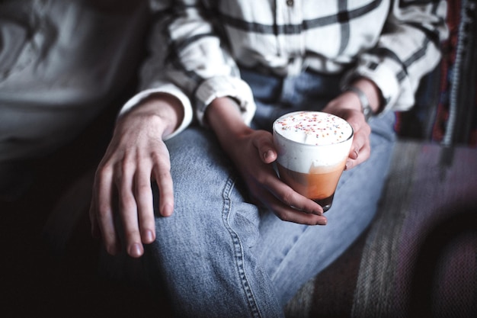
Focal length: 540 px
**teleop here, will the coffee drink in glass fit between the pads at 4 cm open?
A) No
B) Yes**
A

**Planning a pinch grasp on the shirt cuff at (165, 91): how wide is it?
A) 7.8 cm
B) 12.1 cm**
A

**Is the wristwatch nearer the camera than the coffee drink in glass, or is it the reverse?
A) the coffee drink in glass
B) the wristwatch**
A

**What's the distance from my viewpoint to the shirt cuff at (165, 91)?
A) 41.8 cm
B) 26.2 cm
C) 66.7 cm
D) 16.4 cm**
C

